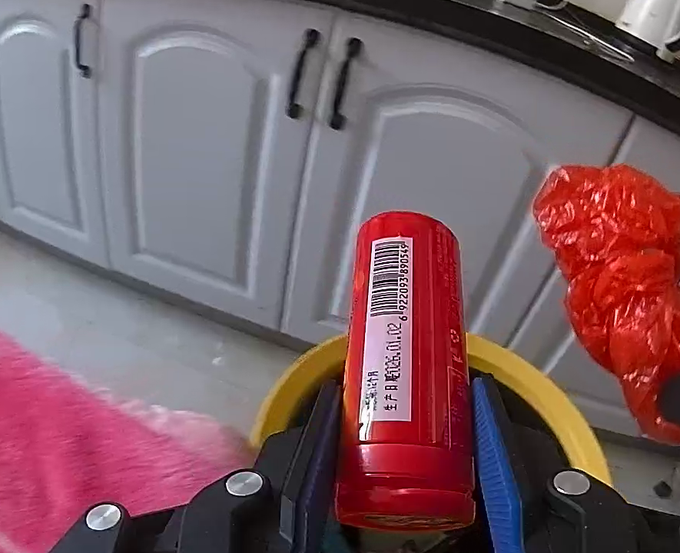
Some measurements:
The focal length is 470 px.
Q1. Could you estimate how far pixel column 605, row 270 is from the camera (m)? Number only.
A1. 0.142

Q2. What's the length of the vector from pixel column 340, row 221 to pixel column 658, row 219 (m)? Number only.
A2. 0.598

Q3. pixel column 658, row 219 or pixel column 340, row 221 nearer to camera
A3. pixel column 658, row 219

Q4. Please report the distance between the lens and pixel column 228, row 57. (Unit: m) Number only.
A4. 0.605

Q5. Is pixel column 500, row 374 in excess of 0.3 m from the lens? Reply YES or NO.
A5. YES.

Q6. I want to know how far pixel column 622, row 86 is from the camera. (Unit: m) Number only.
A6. 0.459

